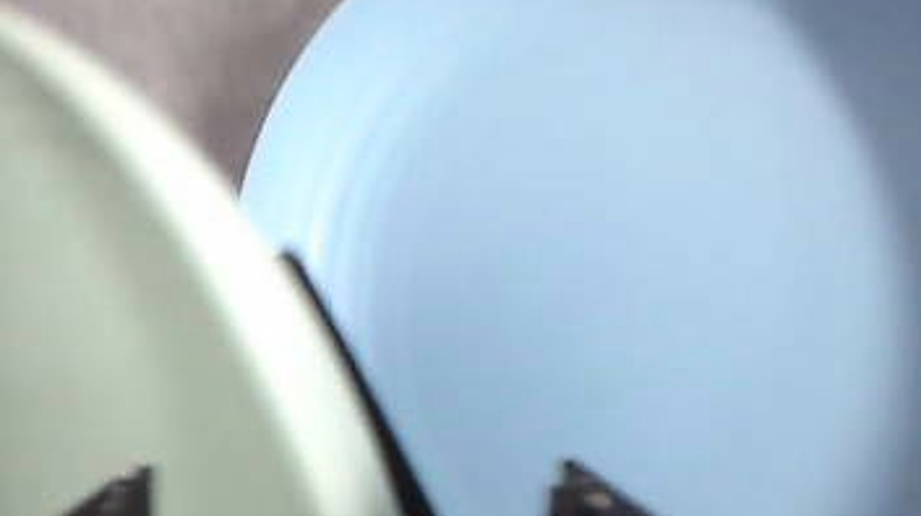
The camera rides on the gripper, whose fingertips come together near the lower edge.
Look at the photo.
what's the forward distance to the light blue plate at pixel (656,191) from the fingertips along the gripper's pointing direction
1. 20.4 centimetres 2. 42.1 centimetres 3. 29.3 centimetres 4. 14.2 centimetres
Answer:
4.
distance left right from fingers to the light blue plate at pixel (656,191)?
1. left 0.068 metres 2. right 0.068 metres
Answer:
2.
